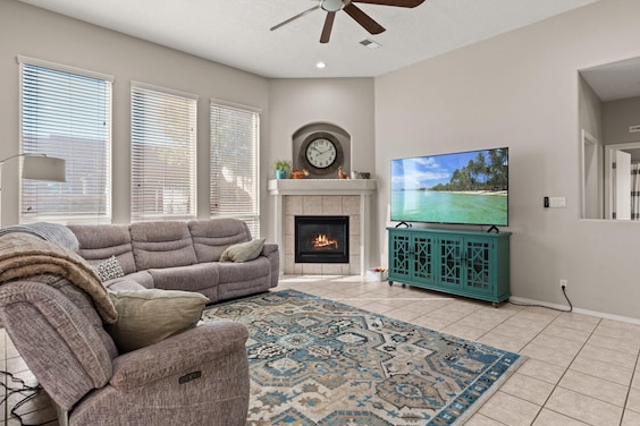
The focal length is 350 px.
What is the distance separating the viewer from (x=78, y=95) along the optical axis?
12.8ft

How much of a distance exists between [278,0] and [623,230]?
4.07 metres

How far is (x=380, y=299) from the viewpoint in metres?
4.20

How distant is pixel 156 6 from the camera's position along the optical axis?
11.7 feet

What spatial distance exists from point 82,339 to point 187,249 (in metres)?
3.13

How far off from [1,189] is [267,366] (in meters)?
3.17

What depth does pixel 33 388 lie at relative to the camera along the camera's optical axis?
2252 millimetres

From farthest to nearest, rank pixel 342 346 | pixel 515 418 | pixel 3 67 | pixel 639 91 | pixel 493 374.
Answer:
pixel 639 91, pixel 3 67, pixel 342 346, pixel 493 374, pixel 515 418

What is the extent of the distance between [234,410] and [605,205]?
5.38m

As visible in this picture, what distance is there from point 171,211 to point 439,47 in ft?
13.5

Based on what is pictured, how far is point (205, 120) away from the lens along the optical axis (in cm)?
499

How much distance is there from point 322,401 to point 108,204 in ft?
11.3

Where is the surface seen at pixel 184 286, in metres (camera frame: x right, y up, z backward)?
(-1.41, -0.75, -3.69)

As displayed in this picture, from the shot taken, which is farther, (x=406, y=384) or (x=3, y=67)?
(x=3, y=67)

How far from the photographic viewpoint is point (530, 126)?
13.2 ft

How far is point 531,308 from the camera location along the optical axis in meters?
3.90

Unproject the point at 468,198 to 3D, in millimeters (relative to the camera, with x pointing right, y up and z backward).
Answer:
(1755, 174, -4194)

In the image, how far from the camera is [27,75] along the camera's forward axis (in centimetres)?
357

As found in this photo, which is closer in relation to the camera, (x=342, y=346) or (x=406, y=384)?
(x=406, y=384)

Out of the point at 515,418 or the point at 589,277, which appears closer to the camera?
the point at 515,418

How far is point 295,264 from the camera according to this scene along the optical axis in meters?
5.75

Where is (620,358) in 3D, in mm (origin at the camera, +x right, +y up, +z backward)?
(2205, -1067, -2644)

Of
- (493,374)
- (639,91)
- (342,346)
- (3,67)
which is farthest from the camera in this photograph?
(639,91)
